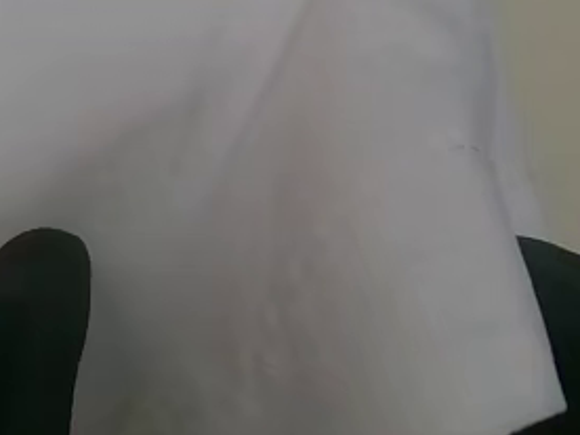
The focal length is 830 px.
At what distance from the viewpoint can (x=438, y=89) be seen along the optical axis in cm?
9.3

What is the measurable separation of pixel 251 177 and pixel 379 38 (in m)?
0.02

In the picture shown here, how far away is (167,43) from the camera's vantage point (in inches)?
3.98

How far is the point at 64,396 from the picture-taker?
0.08 m

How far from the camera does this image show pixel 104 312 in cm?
9.7

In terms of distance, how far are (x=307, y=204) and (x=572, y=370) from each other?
0.03m

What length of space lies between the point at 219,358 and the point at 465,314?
32 mm

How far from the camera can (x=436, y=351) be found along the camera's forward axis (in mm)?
78

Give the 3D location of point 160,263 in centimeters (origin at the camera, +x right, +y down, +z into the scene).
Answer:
(-1.6, 0.6, 9.9)

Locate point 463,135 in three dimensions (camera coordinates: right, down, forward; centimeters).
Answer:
(1.8, -0.9, 9.0)

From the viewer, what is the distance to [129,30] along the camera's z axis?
100 mm

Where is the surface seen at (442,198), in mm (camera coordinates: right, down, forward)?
(15, -2, 84)

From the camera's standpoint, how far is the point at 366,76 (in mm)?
95

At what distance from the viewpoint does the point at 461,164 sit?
87 mm

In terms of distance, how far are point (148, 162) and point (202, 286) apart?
1.7cm

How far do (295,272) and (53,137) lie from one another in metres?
0.03

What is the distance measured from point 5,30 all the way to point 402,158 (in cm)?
5.0

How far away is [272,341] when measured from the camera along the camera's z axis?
9.4cm
